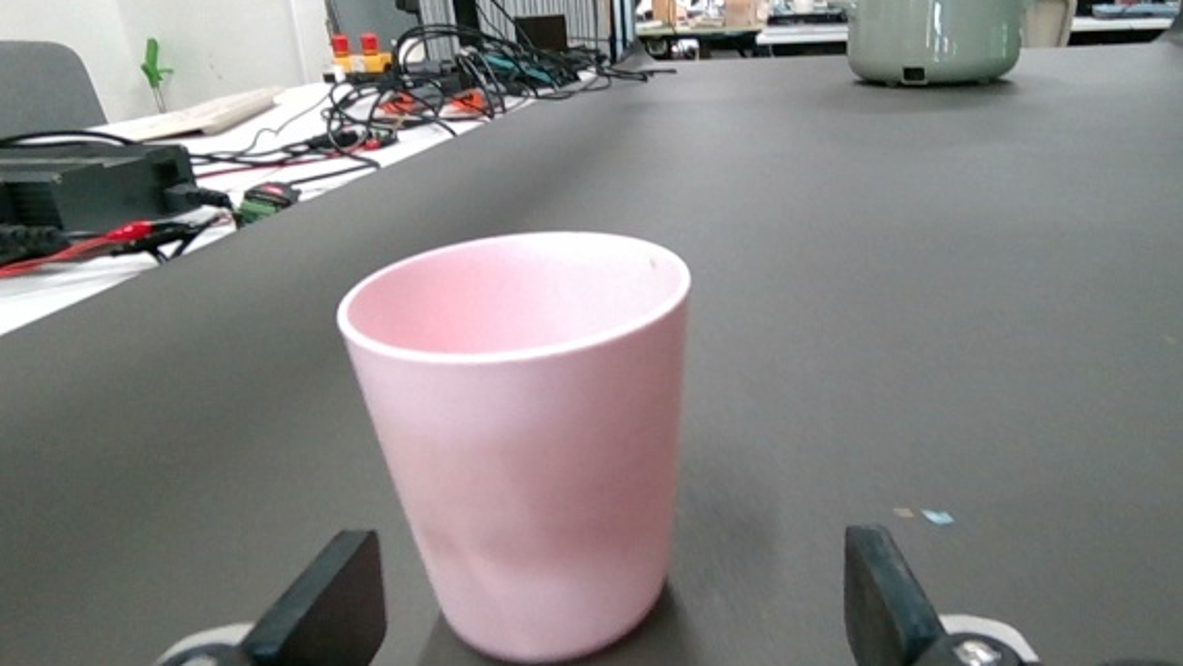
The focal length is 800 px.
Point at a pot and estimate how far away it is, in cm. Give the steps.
Position in the image: (935, 21)
Opposite edges: (848, 12), (1022, 12)
Span in the image = 1022 - 848 = 174 px
Real span ≈ 23.7 cm
Depth = focal length * real span / span in the image = 800 * 23.7 / 174 = 109.0 cm
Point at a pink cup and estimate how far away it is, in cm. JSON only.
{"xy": [518, 358], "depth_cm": 14.1}
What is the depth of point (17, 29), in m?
2.263
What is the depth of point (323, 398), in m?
0.308
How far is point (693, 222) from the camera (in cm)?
51.9
